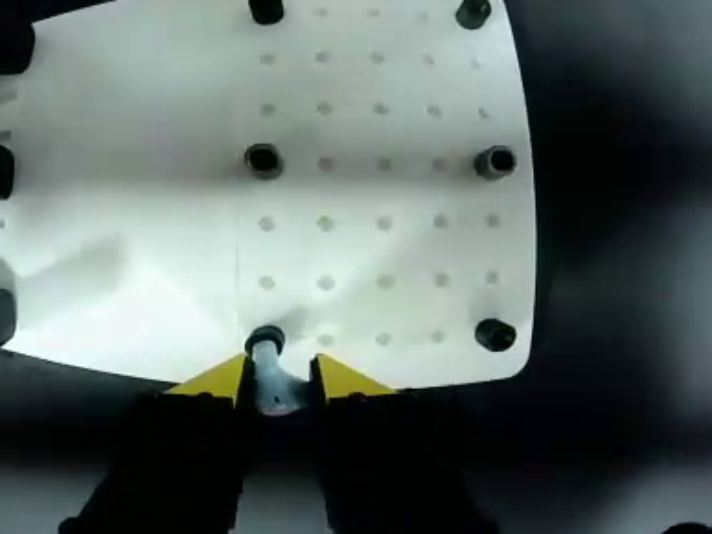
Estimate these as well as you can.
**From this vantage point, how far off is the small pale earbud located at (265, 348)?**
Around 110 millimeters

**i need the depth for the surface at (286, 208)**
Around 129 millimeters

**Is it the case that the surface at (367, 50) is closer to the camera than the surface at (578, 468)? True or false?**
True

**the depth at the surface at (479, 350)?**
Around 140 millimeters

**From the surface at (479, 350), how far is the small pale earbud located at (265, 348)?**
Around 78 millimeters

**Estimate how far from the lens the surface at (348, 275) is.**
Around 132 millimeters

